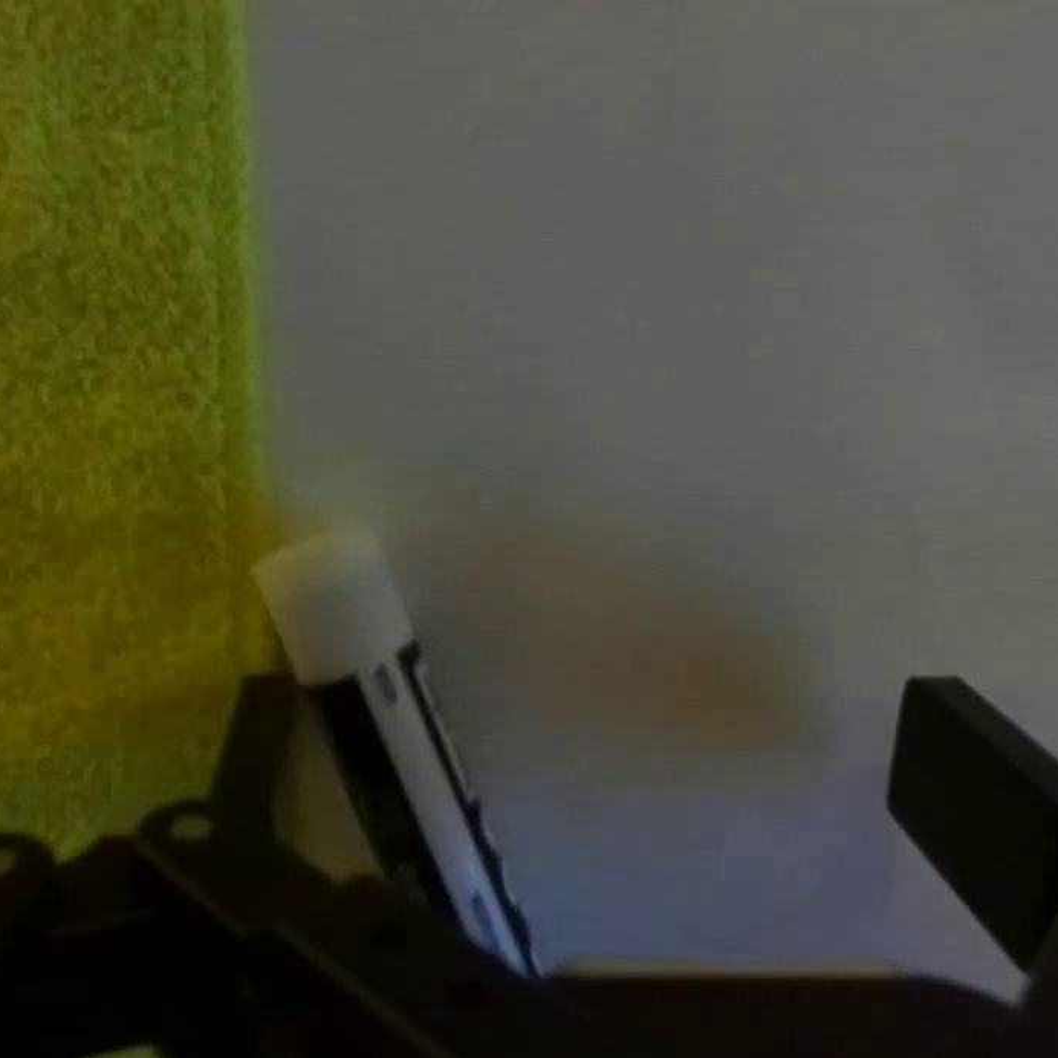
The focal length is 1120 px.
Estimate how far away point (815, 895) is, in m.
0.174
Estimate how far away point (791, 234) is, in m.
0.157
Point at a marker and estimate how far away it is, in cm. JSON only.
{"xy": [338, 609], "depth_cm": 15.9}
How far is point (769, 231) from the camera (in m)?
0.157
